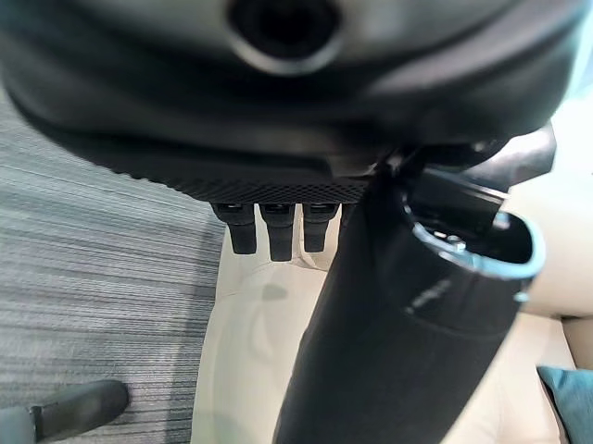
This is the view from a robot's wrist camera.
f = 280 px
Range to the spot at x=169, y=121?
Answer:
5.4 cm from the camera.
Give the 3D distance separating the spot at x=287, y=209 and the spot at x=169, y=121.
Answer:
Roughly 6.9 cm in a straight line.
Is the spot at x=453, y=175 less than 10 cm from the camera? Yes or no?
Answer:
Yes.
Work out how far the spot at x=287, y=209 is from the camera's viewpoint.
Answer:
Depth: 12.0 cm.
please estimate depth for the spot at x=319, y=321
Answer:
Its depth is about 8.2 cm.
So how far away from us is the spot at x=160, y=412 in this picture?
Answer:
The depth is 52.6 cm.
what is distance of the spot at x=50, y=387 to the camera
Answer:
46.6 cm or so.
